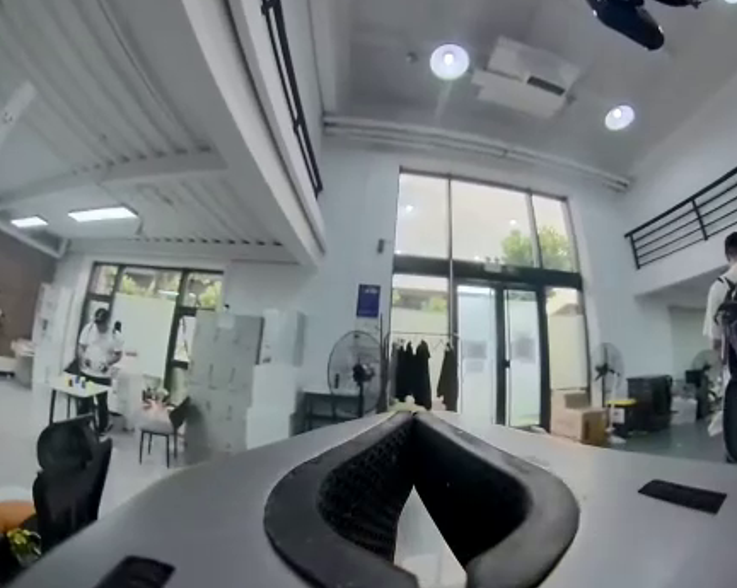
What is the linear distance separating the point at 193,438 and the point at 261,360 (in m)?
1.287

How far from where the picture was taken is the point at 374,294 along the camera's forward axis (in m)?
3.439

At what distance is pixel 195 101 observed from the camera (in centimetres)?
107.7

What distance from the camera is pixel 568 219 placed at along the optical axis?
4026 millimetres

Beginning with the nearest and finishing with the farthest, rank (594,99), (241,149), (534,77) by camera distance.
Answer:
1. (241,149)
2. (534,77)
3. (594,99)

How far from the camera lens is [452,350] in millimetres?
3407

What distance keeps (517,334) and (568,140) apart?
4.158 metres

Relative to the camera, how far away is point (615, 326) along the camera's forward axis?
321.7cm

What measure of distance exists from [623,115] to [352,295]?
5179mm

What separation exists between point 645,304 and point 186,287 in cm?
810.6

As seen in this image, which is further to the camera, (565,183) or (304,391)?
(565,183)

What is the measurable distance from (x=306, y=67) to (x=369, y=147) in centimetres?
171.7

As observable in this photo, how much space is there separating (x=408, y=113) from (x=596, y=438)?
19.704 ft

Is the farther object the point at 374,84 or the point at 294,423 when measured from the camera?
the point at 374,84

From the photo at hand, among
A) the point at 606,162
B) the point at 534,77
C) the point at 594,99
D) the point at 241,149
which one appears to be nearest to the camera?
the point at 241,149

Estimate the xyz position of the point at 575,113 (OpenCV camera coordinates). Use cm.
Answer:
(373.1, -340.3, 322.8)

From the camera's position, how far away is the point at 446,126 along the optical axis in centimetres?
393.6

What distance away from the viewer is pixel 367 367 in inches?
94.11

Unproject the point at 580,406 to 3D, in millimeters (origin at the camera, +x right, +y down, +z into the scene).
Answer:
(2992, 1682, 2814)

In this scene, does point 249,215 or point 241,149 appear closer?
point 241,149

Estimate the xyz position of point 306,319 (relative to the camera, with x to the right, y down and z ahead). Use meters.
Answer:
(-0.803, 0.329, 3.326)

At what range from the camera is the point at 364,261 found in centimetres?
355.7

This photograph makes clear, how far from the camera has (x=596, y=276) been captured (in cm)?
347.1
